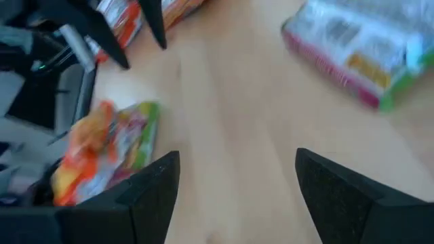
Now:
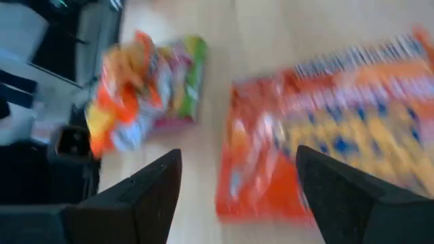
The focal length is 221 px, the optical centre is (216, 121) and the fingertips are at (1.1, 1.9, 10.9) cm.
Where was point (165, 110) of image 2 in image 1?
[121, 165]
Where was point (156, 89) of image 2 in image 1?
[114, 148]
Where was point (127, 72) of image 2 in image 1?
[89, 138]
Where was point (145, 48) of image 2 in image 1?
[107, 116]
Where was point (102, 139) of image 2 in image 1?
[65, 196]
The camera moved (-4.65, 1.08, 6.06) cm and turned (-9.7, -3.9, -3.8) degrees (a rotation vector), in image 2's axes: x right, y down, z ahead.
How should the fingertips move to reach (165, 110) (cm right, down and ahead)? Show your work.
Match in image 1: (121, 165)
Lens distortion: small
Without the rotation = (121, 165) rotated by (9.7, 3.9, 3.8) degrees = (138, 121)
Disparity in x = 138 - 165 = -27 px
Pixels from centre = 138 - 216 = -78 px
Depth = (focal length * move right - pixels from centre * move ahead) / disparity = (221 * (-4.65) - (-78) * 6.06) / (-27) = (-1027.65 - (-472.68)) / (-27) = -554.97 / (-27) = 20.6 cm
Right of the camera = (x - centre x) * depth / focal length = (165 - 216) * 20.6 / 221 = -4.8 cm
Down from the camera = (y - centre y) * depth / focal length = (110 - 121) * 20.6 / 221 = -1.0 cm
Offset = (right, down, depth) - fingertips = (-4.8, -1.0, 20.6) - (1.1, 1.9, 10.9) = (-5.9, -2.9, 9.7) cm
Between the fingers? no
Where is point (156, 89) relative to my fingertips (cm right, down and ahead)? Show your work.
Match in image 1: (114, 148)
Lens distortion: small
Without the rotation = (114, 148) rotated by (9.7, 3.9, 3.8) degrees = (132, 104)
Disparity in x = 132 - 156 = -24 px
Pixels from centre = 132 - 216 = -84 px
Depth = (focal length * move right - pixels from centre * move ahead) / disparity = (221 * (-4.65) - (-84) * 6.06) / (-24) = (-1027.65 - (-509.04)) / (-24) = -518.61 / (-24) = 21.6 cm
Right of the camera = (x - centre x) * depth / focal length = (156 - 216) * 21.6 / 221 = -5.9 cm
Down from the camera = (y - centre y) * depth / focal length = (89 - 121) * 21.6 / 221 = -3.1 cm
Offset = (right, down, depth) - fingertips = (-5.9, -3.1, 21.6) - (1.1, 1.9, 10.9) = (-7.0, -5.0, 10.7) cm
Between the fingers? no
